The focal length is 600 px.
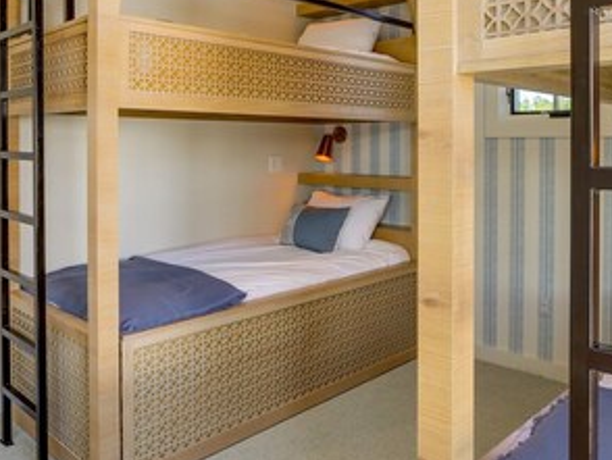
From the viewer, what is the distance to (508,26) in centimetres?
114

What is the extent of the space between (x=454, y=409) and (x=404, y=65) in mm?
2558

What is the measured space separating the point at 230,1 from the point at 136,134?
1165 mm

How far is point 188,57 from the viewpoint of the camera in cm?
244

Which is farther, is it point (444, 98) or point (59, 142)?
point (59, 142)

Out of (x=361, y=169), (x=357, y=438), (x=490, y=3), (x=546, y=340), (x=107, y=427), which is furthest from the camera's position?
(x=361, y=169)

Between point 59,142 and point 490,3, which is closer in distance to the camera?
point 490,3

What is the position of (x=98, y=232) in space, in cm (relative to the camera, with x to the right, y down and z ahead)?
(-77, -1, 233)

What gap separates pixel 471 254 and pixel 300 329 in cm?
191

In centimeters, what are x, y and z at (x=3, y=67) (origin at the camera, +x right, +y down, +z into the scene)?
(-141, -77, 281)

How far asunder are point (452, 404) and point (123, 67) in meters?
1.69

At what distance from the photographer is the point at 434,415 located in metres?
1.38

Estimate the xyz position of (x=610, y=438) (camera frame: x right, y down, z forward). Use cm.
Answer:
(72, 48, 147)

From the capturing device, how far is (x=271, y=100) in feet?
9.03

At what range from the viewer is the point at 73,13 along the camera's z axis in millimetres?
3115

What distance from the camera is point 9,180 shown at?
304 cm

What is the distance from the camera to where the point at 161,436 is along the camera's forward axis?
2642 millimetres

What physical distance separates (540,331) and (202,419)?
6.70 feet

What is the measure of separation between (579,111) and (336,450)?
2223 mm

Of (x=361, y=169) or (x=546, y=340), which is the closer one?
(x=546, y=340)

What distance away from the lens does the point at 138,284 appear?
9.54 ft

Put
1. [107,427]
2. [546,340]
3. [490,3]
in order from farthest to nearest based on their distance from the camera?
[546,340] → [107,427] → [490,3]

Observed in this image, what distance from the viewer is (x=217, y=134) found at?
4.09 metres
